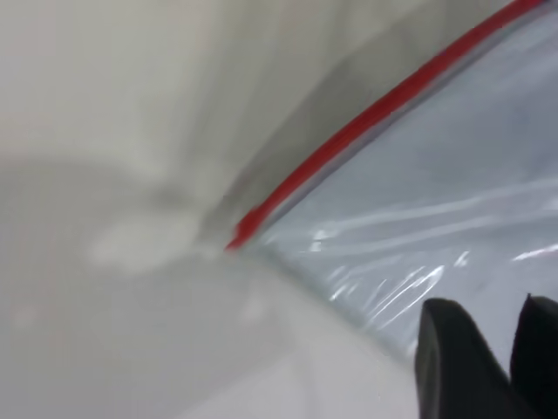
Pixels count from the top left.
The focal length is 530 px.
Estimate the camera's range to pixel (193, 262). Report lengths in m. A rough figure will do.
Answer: About 0.25 m.
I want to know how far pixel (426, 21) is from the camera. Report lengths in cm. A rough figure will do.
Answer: About 29 cm.
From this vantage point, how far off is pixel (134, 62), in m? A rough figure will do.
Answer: About 0.23 m.
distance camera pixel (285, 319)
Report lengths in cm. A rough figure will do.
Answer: About 26 cm.
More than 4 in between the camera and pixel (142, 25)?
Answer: Yes.
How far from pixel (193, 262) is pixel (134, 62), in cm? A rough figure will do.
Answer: About 9 cm.
